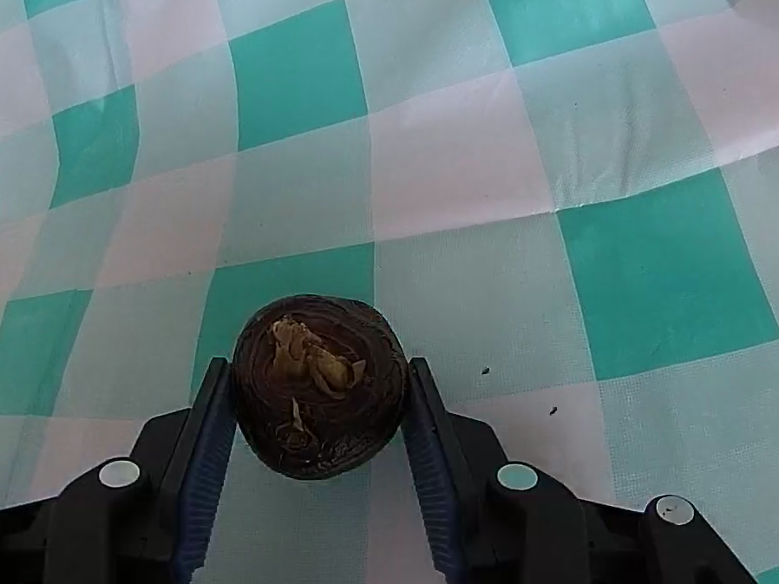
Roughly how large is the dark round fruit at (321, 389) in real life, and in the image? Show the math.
Physical size ≈ 3.9 cm
Edge pixels: (313, 295), (329, 476)
Size in the image = √((329 − 313)² + (476 − 295)²) = 182 px
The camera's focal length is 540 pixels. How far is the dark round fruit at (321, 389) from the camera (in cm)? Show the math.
Depth = focal length × physical size ÷ size in the image = 540 × 3.9 ÷ 182 = 11.6 cm
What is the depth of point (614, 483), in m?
0.099
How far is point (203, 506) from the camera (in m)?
0.080
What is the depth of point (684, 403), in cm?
10.2
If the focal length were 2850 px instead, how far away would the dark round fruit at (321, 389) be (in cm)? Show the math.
Depth = focal length × physical size ÷ size in the image = 2850 × 3.9 ÷ 182 = 61.1 cm
